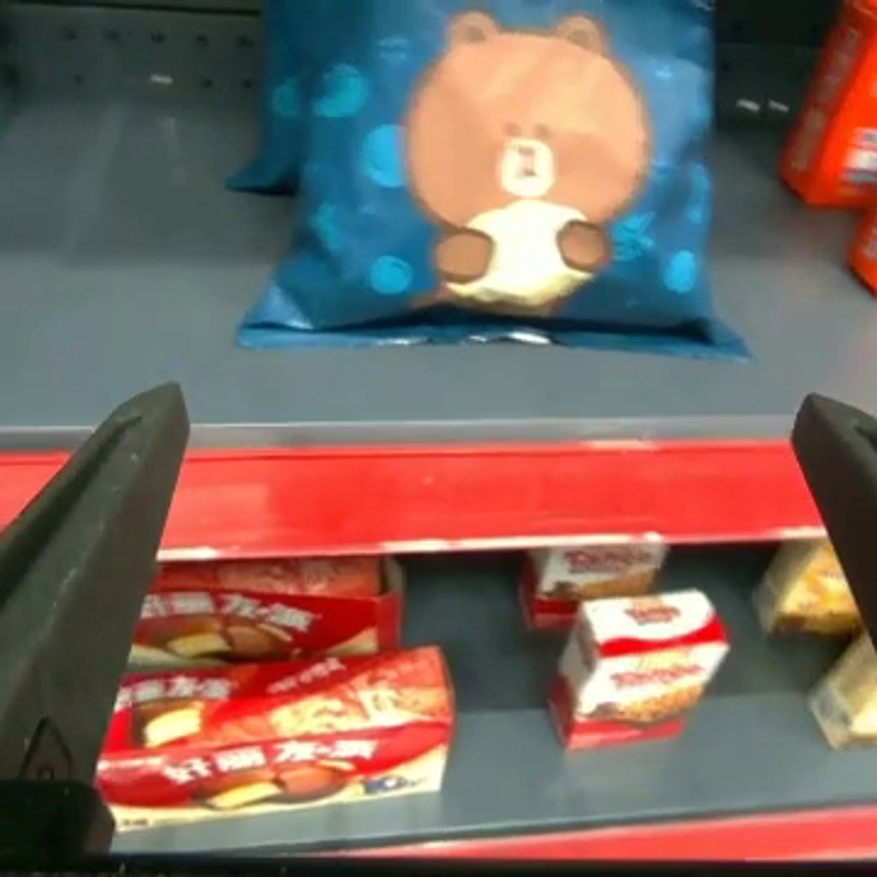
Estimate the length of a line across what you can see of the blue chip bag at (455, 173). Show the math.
Real span ≈ 14.7 cm
Opposite edges: (304, 170), (708, 178)
Span in the image = sqrt((708 - 304)^2 + (178 - 170)^2) = 404 px
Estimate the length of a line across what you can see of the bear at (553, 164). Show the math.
Real span ≈ 8.3 cm
Opposite edges: (407, 161), (645, 167)
Span in the image = sqrt((645 - 407)^2 + (167 - 161)^2) = 238 px
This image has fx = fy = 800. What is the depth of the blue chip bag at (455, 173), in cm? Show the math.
Depth = focal length * real span / span in the image = 800 * 14.7 / 404 = 29.1 cm
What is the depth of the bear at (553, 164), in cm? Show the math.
Depth = focal length * real span / span in the image = 800 * 8.3 / 238 = 27.9 cm
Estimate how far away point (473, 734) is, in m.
0.633
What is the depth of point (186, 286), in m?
0.343
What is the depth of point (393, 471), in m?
0.282
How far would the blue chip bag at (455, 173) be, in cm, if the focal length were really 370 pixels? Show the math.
Depth = focal length * real span / span in the image = 370 * 14.7 / 404 = 13.5 cm
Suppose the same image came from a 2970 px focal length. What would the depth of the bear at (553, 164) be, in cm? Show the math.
Depth = focal length * real span / span in the image = 2970 * 8.3 / 238 = 103.6 cm
